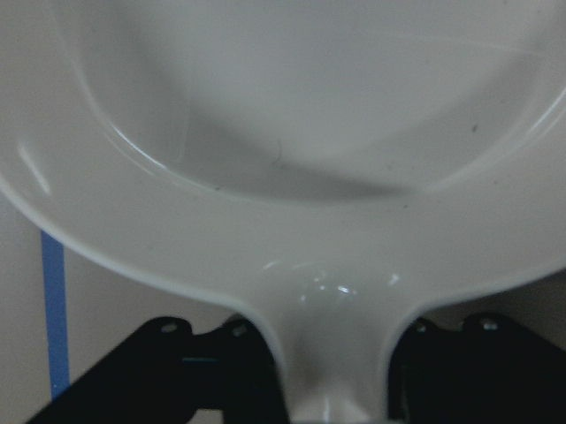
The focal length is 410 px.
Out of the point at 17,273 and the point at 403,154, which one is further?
the point at 17,273

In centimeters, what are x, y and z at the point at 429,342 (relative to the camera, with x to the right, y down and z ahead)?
(3.4, 3.3, 10.2)

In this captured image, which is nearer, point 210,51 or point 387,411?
point 387,411

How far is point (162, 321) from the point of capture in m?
0.108

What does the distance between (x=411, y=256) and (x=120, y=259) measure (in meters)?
0.096

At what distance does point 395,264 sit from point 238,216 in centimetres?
6.0

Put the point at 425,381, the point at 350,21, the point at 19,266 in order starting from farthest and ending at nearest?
1. the point at 19,266
2. the point at 350,21
3. the point at 425,381

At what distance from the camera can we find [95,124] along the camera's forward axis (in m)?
0.154

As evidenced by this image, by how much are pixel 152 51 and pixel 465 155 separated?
123 millimetres

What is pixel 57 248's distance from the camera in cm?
18.1

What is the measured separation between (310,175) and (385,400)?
3.43 inches

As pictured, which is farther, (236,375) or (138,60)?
(138,60)

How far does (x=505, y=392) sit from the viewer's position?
88 mm

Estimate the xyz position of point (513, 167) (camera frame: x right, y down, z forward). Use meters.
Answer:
(0.083, -0.016, 0.153)

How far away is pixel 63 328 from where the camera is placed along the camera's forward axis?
0.190 meters

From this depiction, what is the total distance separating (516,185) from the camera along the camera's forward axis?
14.9cm

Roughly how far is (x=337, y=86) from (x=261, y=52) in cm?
3.0

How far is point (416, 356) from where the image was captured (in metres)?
0.099

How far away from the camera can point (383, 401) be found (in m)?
0.099

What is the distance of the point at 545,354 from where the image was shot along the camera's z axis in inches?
3.68

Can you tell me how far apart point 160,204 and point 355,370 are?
90 mm

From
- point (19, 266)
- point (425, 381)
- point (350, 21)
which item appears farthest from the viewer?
point (19, 266)

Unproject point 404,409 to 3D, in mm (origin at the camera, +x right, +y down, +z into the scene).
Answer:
(24, 41, 85)
